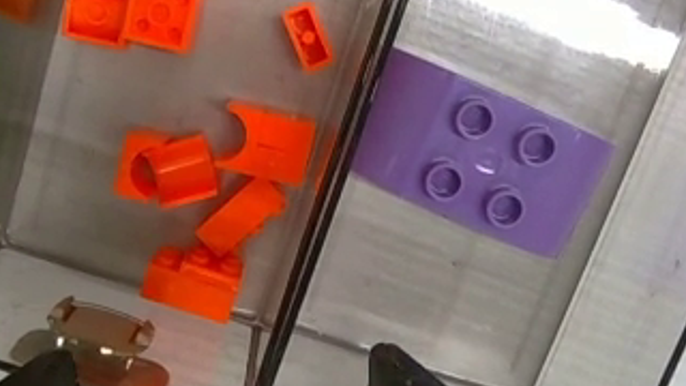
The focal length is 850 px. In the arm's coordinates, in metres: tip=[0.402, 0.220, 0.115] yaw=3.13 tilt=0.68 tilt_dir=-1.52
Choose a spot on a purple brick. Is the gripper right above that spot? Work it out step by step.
Purple brick: at (483, 159)
Going straight down, the gripper lands at: (246, 278)
Gap right in the picture ≈ 0.058 m
Gap up in the picture ≈ 0.031 m
Picture right, in the arm's axes = (cos(yaw), sin(yaw)) = (cos(3.13), sin(3.13)) = (-1.000, 0.012)
Picture up, in the arm's axes = (-sin(yaw), cos(yaw)) = (-0.012, -1.000)
Move = gap right × picture right + gap up × picture up = 0.058 × (-1.000, 0.012) + 0.031 × (-0.012, -1.000) = (-0.058, -0.030) m
Goal = tip + move = (0.402, 0.220) + (-0.058, -0.030) = (0.344, 0.190) m
Distance to move = √((-0.058)² + (-0.030)²) = 0.065 m
Lined up (within 0.02 m)? 0.065 ≥ 0.02, so no
